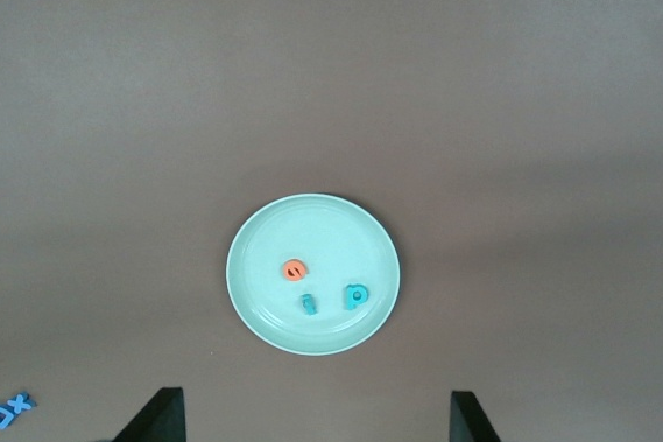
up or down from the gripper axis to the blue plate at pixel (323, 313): Down.
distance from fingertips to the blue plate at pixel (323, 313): 15.3 inches.
